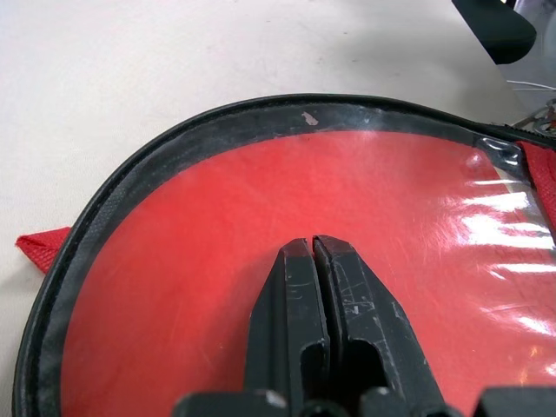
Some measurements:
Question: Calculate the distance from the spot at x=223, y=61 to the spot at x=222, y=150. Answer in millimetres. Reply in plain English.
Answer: That's roughly 112 millimetres.

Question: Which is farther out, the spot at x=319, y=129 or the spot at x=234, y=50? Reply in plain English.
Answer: That would be the spot at x=234, y=50.

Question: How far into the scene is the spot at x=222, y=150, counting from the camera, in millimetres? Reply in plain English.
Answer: Around 130 millimetres.

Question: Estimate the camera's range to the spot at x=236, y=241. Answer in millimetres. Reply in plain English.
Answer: The depth is 110 millimetres.

